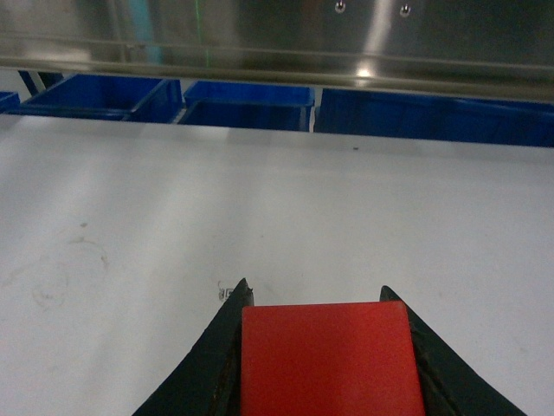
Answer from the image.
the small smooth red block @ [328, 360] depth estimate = 68 millimeters.
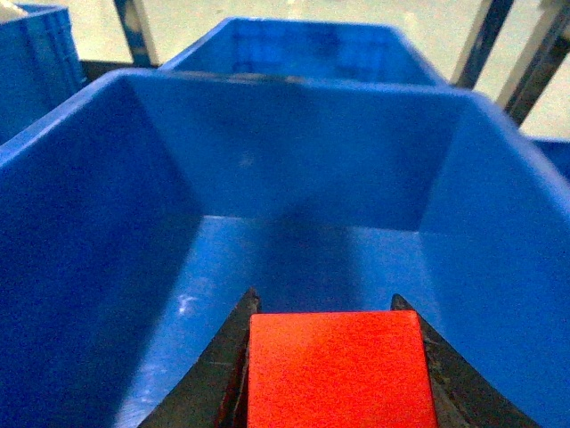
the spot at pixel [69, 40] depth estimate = 693 millimeters.
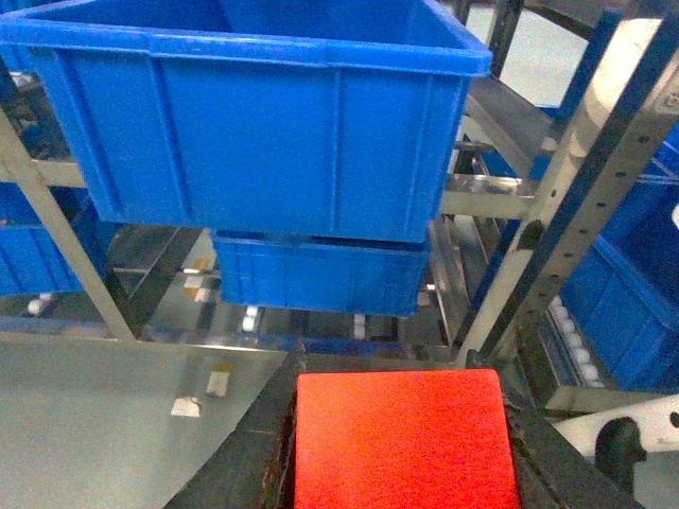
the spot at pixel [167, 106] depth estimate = 324 millimeters.
